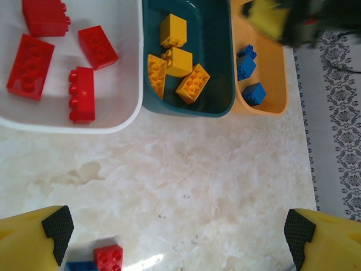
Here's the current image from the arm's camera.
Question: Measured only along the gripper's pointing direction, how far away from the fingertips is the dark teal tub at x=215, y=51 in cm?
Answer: Approx. 35.0 centimeters

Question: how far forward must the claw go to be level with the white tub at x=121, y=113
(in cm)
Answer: Approx. 19.7 centimeters

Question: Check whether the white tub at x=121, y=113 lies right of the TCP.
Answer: No

